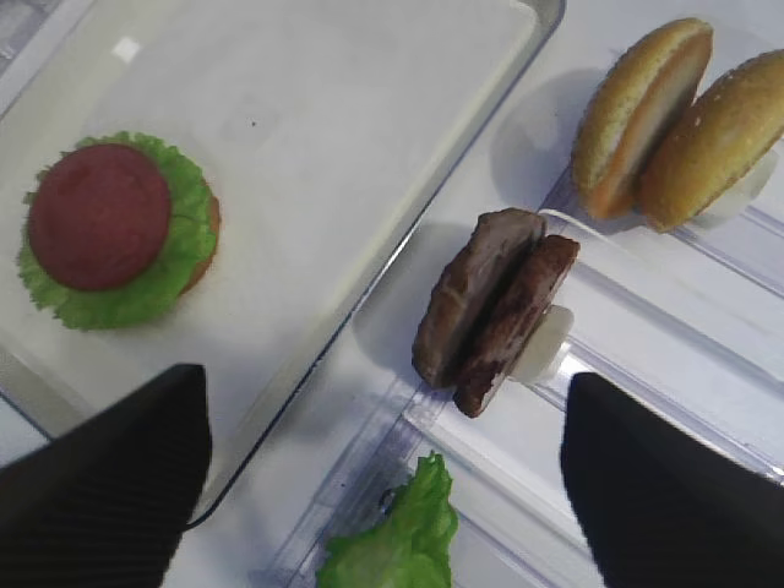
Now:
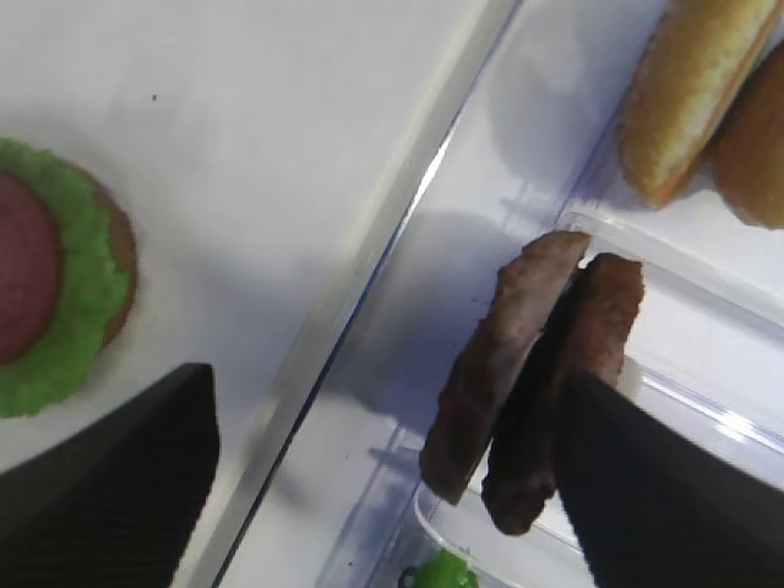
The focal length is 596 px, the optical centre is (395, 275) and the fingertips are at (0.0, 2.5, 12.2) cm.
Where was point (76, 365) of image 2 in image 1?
[164, 295]
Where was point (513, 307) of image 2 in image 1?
[484, 233]
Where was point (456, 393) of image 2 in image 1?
[442, 286]
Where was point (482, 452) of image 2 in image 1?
[455, 333]
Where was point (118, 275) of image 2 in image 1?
[209, 235]
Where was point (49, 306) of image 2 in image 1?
[154, 251]
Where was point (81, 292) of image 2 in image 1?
[180, 243]
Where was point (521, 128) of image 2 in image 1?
[511, 169]
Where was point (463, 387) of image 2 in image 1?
[448, 282]
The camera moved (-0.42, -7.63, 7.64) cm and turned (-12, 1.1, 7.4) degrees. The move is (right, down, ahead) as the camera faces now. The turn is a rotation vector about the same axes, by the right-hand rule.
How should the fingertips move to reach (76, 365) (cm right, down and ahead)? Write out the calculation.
In image 1: (164, 295)
Lens distortion: small
Corrected for the turn = (164, 295) rotated by (12, -1.1, -7.4) degrees = (145, 200)
Shift in y = 200 - 365 = -165 px
Pixels from centre = 200 - 275 = -75 px
Depth = (focal length * move down - pixels from centre * move ahead) / shift = (596 * (-7.63) - (-75) * 7.64) / (-165) = (-4547.48 - (-573)) / (-165) = -3974.48 / (-165) = 24.1 cm
Right of the camera ~ -12.7 cm
Down from the camera ~ 3.6 cm
Offset = (right, down, depth) - fingertips = (-12.7, 3.6, 24.1) - (0.0, 2.5, 12.2) = (-12.7, 1.1, 11.9) cm
Would the fingertips close on that exact spot? no
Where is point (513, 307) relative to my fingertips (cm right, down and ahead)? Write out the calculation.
In image 1: (484, 233)
Lens distortion: small
Corrected for the turn = (484, 233) rotated by (12, -1.1, -7.4) degrees = (461, 93)
Shift in y = 93 - 307 = -214 px
Pixels from centre = 93 - 275 = -182 px
Depth = (focal length * move down - pixels from centre * move ahead) / shift = (596 * (-7.63) - (-182) * 7.64) / (-214) = (-4547.48 - (-1390.48)) / (-214) = -3157 / (-214) = 14.8 cm
Right of the camera = (x - centre x) * depth / focal length = (513 - 395) * 14.8 / 596 = 2.9 cm
Down from the camera = (y - centre y) * depth / focal length = (307 - 275) * 14.8 / 596 = 0.8 cm
Offset = (right, down, depth) - fingertips = (2.9, 0.8, 14.8) - (0.0, 2.5, 12.2) = (2.9, -1.7, 2.6) cm
Would the fingertips close on that exact spot? no
